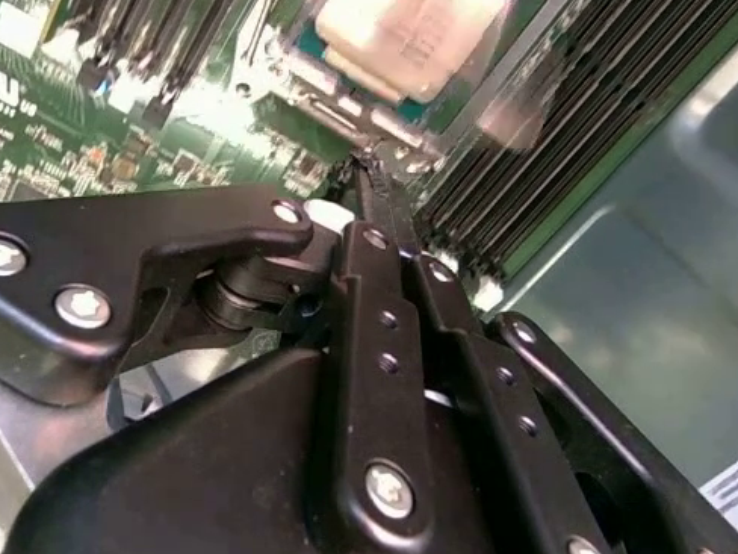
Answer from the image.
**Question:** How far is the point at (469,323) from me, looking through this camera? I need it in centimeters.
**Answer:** 11.9 centimeters

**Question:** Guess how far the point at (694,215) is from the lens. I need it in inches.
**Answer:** 6.9 inches

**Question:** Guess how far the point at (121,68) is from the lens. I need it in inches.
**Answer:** 6.5 inches

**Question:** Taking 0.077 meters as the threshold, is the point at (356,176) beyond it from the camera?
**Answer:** yes

